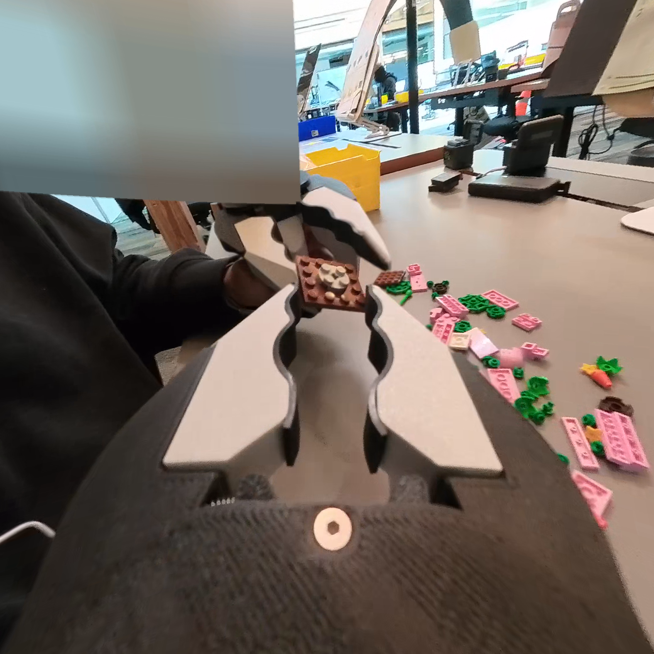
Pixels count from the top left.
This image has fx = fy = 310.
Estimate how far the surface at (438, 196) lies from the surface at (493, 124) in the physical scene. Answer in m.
2.764
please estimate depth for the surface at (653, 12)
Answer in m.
0.275
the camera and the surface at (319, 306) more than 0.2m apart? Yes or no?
No
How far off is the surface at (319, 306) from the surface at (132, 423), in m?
0.085
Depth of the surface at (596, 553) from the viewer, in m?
0.051
